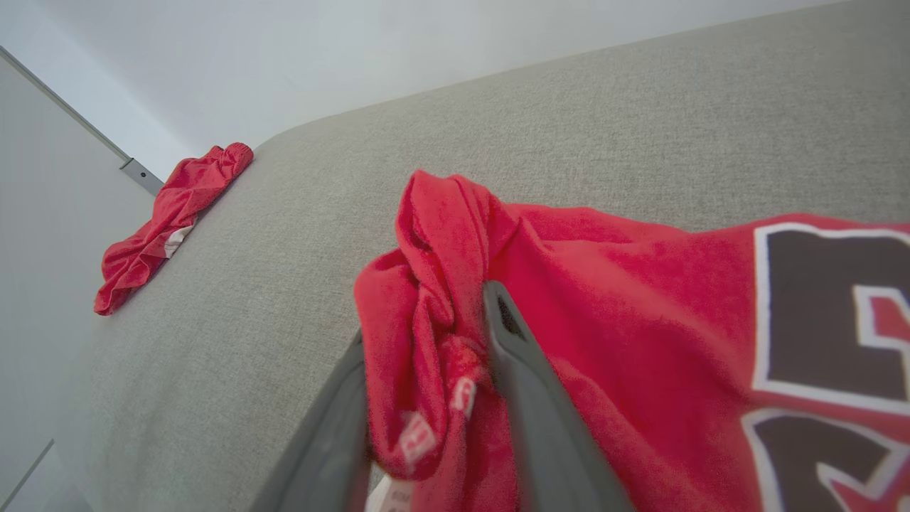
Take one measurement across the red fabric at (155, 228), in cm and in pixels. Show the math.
Real size ~ 24.9 cm
Endpoints: (94, 300), (230, 144)
Size in the image = sqrt((230 - 94)**2 + (300 - 144)**2) = 207 px
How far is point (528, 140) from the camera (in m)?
0.226
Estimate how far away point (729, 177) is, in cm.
15.1
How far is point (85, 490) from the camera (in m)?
0.247
